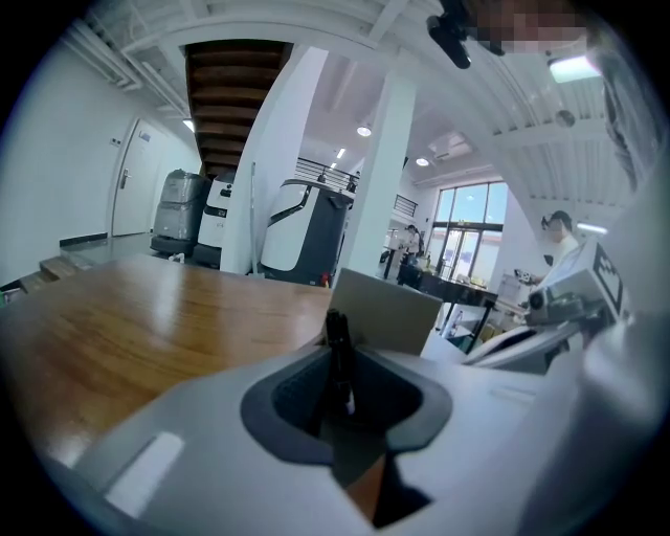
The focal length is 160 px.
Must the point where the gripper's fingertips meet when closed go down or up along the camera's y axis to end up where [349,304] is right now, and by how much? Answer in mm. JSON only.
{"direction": "up", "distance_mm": 24}

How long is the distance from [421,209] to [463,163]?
9.125 feet

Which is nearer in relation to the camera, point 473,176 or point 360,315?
point 360,315

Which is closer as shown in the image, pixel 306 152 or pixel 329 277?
pixel 329 277

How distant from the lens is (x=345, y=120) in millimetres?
4642

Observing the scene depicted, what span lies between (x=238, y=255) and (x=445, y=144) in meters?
7.011

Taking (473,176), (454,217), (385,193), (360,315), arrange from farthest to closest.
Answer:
1. (454,217)
2. (473,176)
3. (385,193)
4. (360,315)

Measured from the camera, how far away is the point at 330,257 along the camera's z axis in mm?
1357

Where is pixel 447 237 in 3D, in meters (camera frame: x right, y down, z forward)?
(4.870, -1.383, 6.106)

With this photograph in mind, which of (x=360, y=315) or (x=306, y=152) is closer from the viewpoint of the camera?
(x=360, y=315)

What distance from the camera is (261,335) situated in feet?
0.783

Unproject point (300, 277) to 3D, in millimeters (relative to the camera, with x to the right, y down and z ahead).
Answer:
(-308, 82, 1319)

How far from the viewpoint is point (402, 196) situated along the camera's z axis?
671.7cm

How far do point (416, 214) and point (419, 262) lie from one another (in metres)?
6.921

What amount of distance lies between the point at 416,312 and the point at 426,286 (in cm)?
108.7

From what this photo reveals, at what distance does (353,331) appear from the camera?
12.4 centimetres

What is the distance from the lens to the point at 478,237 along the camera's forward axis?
4868mm

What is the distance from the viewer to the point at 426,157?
5242 mm

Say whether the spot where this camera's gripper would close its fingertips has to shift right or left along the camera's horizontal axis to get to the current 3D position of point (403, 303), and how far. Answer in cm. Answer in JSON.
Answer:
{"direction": "right", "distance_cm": 4.0}

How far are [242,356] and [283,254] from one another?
117.5 cm

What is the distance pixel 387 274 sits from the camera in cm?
453.4

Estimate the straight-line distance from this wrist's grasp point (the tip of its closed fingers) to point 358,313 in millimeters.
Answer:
23

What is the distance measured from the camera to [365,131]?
14.805ft

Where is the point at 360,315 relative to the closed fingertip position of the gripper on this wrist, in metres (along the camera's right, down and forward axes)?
(0.010, -0.016, 0.011)

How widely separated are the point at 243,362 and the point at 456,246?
24.837ft

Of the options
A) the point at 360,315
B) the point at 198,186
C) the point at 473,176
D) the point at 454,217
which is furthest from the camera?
the point at 454,217

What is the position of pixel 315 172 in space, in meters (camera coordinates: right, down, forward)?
(-0.875, -3.905, 5.805)
